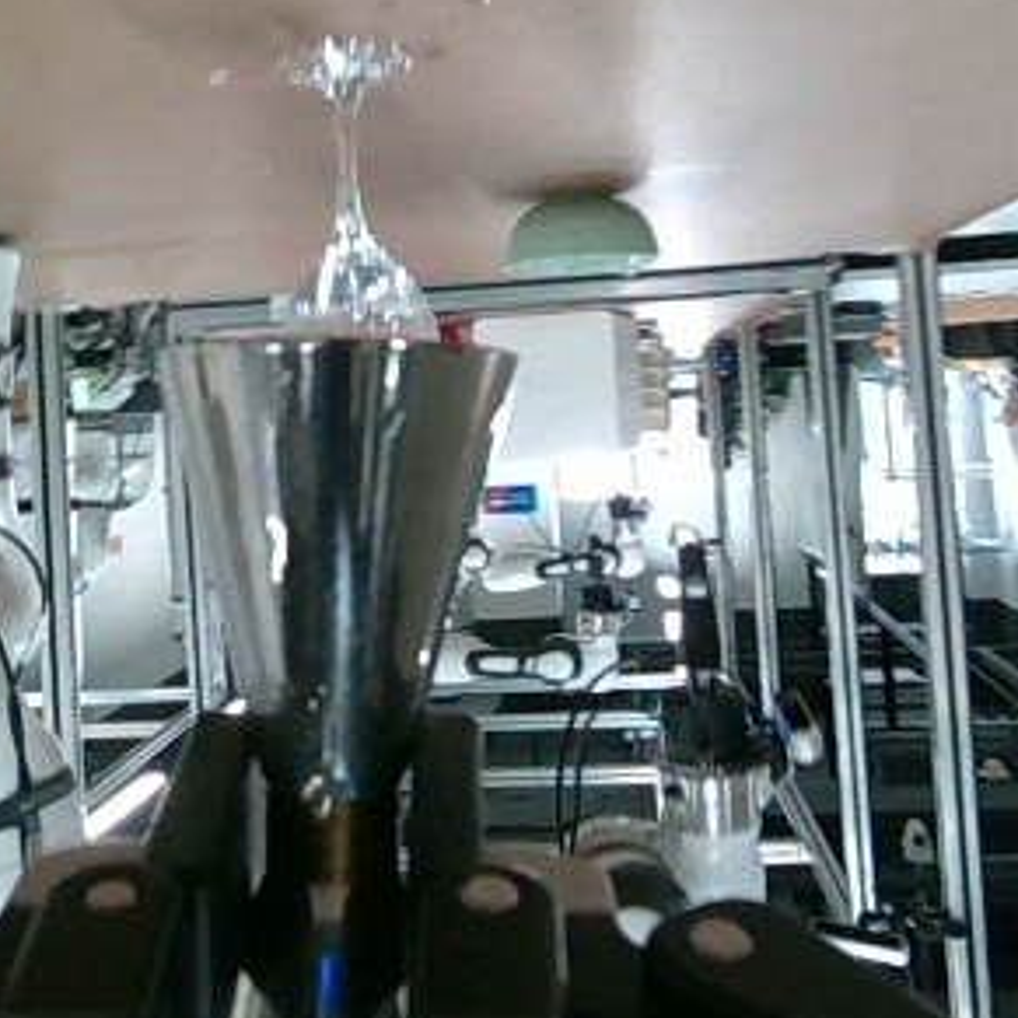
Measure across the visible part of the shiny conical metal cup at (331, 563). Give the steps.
Physical size ≈ 5.0 cm
Edges: (324, 813), (338, 341)
Size in pixels = √((338 − 324)² + (813 − 341)²) = 472 px
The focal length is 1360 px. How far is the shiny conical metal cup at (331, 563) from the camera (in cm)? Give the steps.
Depth = focal length × physical size / size in pixels = 1360 × 5.0 / 472 = 14.4 cm
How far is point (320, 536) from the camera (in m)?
0.14
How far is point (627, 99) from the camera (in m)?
0.77
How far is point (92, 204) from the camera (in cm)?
103.5
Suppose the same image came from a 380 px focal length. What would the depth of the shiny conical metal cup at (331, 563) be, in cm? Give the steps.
Depth = focal length × physical size / size in pixels = 380 × 5.0 / 472 = 4.0 cm
